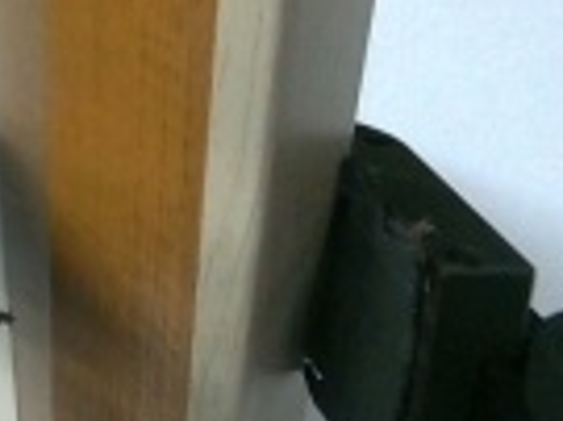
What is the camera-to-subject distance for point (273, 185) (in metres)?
0.078

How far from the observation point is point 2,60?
0.088 meters

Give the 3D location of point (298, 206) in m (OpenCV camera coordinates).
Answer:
(0.001, 0.000, 0.085)

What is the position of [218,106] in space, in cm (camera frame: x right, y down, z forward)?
(-0.5, -0.8, 7.5)

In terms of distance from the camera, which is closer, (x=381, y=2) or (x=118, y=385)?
(x=118, y=385)

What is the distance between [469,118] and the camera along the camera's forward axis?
27.0 centimetres

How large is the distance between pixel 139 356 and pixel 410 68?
0.683 feet

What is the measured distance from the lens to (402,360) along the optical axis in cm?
8.3

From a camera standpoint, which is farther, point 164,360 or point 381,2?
point 381,2

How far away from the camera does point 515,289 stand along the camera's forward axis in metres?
0.080

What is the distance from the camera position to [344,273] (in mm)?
92

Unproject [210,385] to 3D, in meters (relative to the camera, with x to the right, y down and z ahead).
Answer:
(-0.007, 0.016, 0.086)

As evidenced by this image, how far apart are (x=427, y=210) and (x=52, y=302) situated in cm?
3.8

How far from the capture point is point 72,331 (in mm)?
93

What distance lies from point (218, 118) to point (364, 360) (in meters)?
0.028

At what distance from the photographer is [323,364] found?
0.316 feet

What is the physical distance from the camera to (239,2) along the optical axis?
70 millimetres

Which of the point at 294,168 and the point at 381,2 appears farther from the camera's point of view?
the point at 381,2

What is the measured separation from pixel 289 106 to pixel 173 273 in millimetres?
19
